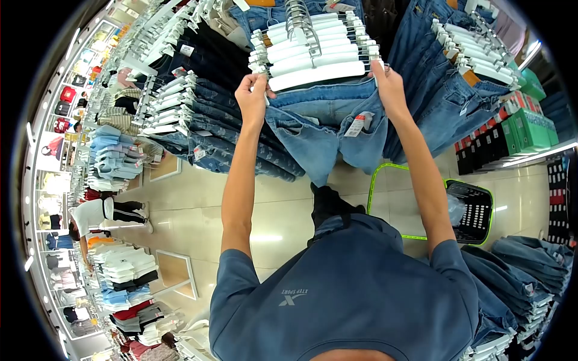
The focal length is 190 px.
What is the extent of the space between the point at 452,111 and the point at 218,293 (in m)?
0.819

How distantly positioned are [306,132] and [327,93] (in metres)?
0.170

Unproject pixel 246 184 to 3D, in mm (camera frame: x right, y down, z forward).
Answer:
(-112, -20, 386)

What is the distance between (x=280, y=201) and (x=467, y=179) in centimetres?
178.8

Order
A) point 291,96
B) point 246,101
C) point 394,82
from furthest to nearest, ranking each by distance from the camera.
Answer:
point 291,96 > point 246,101 > point 394,82

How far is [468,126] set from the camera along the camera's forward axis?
1.737 ft

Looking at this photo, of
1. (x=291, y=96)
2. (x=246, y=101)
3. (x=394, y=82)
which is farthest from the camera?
(x=291, y=96)

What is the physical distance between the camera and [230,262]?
0.941 feet

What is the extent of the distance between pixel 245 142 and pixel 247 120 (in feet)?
0.156

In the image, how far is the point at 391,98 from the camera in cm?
28.7

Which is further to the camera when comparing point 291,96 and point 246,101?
point 291,96

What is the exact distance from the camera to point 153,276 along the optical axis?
1281mm

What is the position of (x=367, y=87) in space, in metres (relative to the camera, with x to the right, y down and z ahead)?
(0.142, -0.218, 0.315)

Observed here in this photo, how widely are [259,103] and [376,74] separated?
24.4 cm

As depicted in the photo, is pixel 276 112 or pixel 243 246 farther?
pixel 276 112

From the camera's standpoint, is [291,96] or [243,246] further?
[291,96]

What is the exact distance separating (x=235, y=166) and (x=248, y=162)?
1.20 inches

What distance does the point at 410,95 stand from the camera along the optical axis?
575mm

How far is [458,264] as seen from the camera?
203 mm

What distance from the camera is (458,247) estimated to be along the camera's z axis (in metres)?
0.226

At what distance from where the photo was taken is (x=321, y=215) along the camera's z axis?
2.526 ft

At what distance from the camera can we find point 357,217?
0.603 meters

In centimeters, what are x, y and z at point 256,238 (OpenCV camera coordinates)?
(-39.8, 42.9, 170.2)
